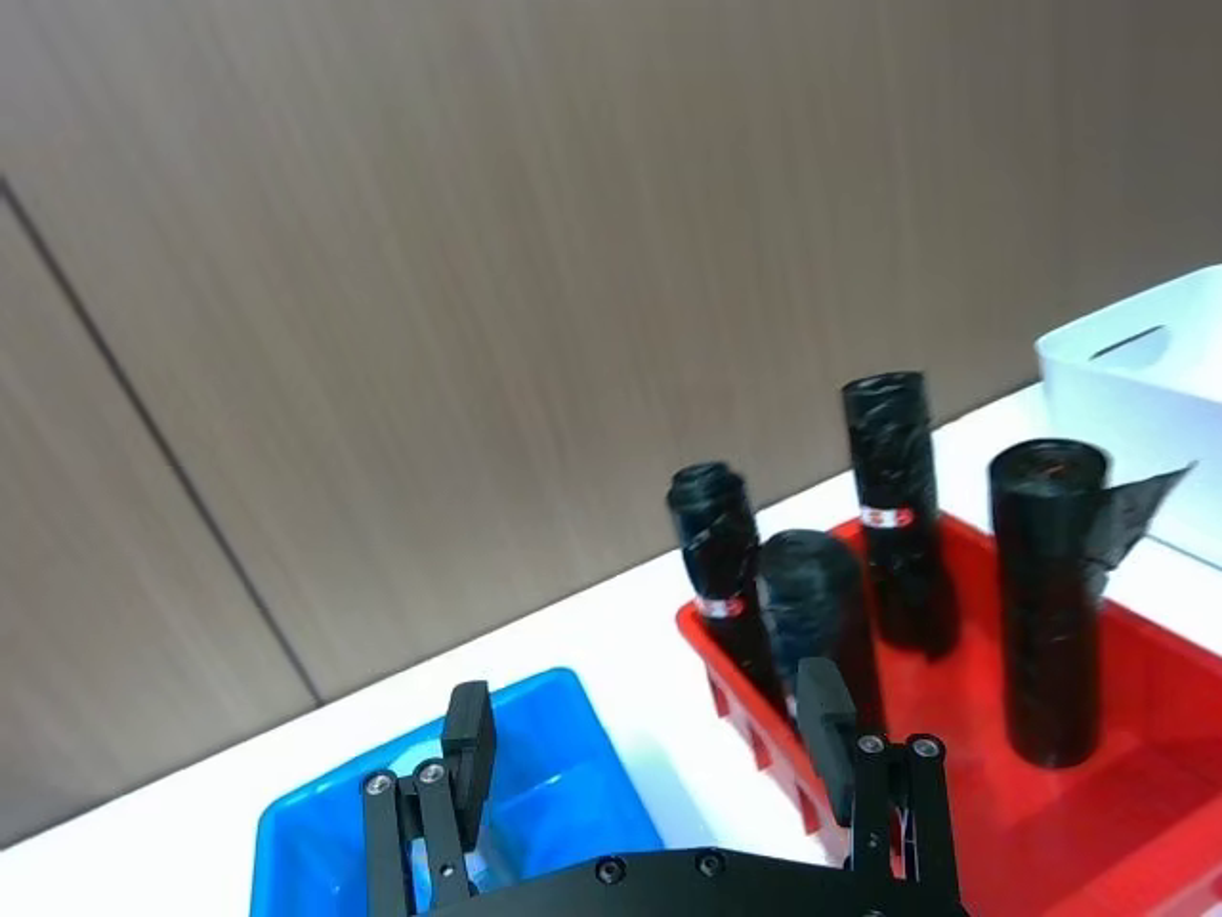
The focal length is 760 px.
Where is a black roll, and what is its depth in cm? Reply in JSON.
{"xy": [884, 405], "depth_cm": 40.1}
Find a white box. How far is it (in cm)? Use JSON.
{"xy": [1110, 377], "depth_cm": 45.8}
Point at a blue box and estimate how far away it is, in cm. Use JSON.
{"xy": [562, 807], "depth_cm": 41.2}
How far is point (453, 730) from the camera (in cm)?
16.5
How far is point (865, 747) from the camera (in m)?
0.16
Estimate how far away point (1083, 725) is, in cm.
34.6
